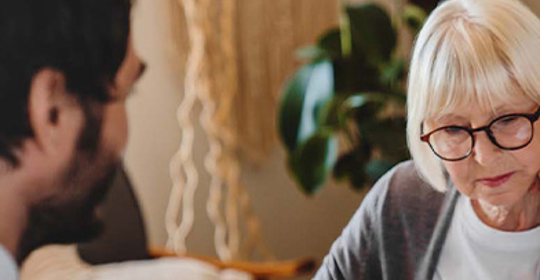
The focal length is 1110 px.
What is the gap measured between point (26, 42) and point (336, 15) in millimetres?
3639

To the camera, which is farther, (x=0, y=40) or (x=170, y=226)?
(x=170, y=226)

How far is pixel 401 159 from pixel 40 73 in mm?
2887

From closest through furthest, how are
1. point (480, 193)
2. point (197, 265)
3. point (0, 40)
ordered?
point (0, 40), point (480, 193), point (197, 265)

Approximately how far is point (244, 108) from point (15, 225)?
3.24m

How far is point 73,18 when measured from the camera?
0.93 meters

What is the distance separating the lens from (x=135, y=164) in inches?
156

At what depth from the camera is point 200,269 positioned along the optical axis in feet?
10.4

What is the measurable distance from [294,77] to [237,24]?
19.7 inches

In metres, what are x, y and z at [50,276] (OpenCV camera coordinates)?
(-0.63, 0.39, 3.17)

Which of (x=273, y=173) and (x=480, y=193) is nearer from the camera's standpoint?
(x=480, y=193)

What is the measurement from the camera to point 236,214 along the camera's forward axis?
406 cm

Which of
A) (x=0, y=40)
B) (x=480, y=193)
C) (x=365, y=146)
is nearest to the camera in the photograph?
(x=0, y=40)

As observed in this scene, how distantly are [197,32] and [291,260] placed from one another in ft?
3.60

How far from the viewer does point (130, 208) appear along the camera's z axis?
11.4 feet

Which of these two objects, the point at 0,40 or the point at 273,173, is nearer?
the point at 0,40

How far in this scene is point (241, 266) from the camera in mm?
3334

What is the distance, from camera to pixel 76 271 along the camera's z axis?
10.5 feet

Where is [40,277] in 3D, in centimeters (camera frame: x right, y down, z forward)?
(-65, 39, 317)

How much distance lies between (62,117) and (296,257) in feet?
11.8

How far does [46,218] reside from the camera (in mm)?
982

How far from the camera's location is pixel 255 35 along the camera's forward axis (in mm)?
4228

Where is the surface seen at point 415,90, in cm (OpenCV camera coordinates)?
(23, -8, 175)
